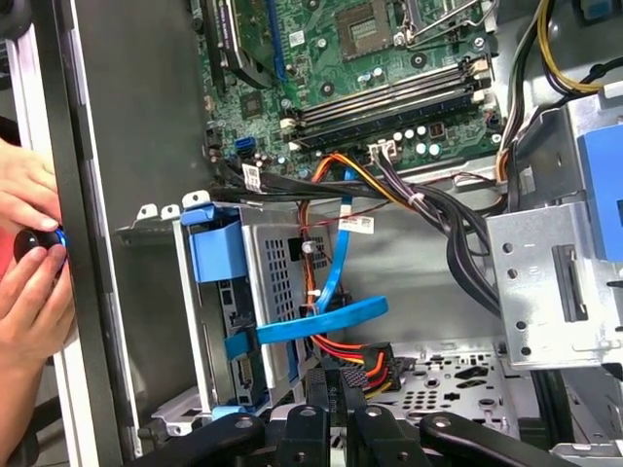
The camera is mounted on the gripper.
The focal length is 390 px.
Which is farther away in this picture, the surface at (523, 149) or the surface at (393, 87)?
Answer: surface at (393, 87)
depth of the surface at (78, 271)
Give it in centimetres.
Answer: 21.6
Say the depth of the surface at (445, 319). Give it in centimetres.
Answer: 31.4
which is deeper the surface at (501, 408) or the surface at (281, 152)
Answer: surface at (281, 152)
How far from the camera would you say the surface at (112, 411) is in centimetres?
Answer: 21.0
